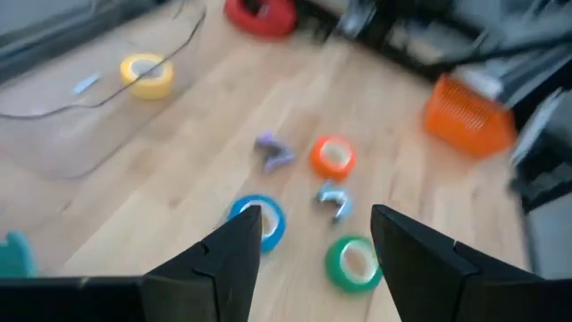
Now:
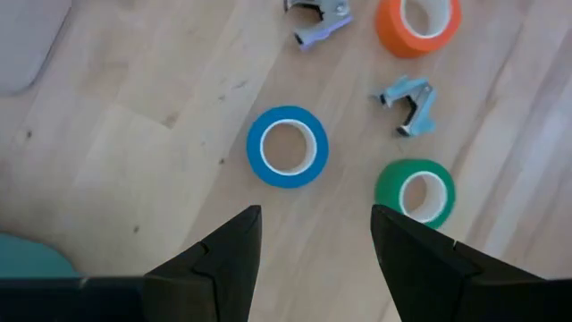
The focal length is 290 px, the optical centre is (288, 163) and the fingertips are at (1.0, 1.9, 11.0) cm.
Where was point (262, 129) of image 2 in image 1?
[240, 206]
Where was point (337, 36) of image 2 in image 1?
[287, 166]
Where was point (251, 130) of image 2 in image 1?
[232, 208]
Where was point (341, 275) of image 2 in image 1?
out of view
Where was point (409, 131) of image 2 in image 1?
[339, 217]
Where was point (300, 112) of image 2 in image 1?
[266, 198]
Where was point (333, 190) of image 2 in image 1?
[292, 262]
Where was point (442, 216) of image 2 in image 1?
[377, 277]
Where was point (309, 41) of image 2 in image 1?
[270, 164]
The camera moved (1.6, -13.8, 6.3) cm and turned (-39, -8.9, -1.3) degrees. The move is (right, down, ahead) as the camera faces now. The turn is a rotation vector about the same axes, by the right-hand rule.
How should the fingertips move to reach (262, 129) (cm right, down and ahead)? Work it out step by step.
Match in image 1: (240, 206)
Lens distortion: small
Corrected for the turn = (240, 206) rotated by (39, 8.9, 1.3) degrees = (285, -9)
Parallax in y = -9 - 129 = -138 px
Pixels from centre = -9 - 163 = -172 px
Depth = (focal length * move down - pixels from centre * move ahead) / parallax = (290 * (-13.8) - (-172) * 6.3) / (-138) = (-4002 - (-1083.6)) / (-138) = -2918.4 / (-138) = 21.1 cm
Right of the camera = (x - centre x) * depth / focal length = (262 - 288) * 21.1 / 290 = -1.9 cm
Down from the camera = (y - centre y) * depth / focal length = (129 - 163) * 21.1 / 290 = -2.5 cm
Offset = (right, down, depth) - fingertips = (-1.9, -2.5, 21.1) - (1.0, 1.9, 11.0) = (-2.9, -4.4, 10.1) cm
Between the fingers? no
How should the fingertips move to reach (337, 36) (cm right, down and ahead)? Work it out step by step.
Match in image 1: (287, 166)
Lens distortion: small
Corrected for the turn = (287, 166) rotated by (39, 8.9, 1.3) degrees = (343, -69)
Parallax in y = -69 - 36 = -105 px
Pixels from centre = -69 - 163 = -232 px
Depth = (focal length * move down - pixels from centre * move ahead) / parallax = (290 * (-13.8) - (-232) * 6.3) / (-105) = (-4002 - (-1461.6)) / (-105) = -2540.4 / (-105) = 24.2 cm
Right of the camera = (x - centre x) * depth / focal length = (337 - 288) * 24.2 / 290 = 4.1 cm
Down from the camera = (y - centre y) * depth / focal length = (36 - 163) * 24.2 / 290 = -10.6 cm
Offset = (right, down, depth) - fingertips = (4.1, -10.6, 24.2) - (1.0, 1.9, 11.0) = (3.1, -12.5, 13.2) cm
Between the fingers? no
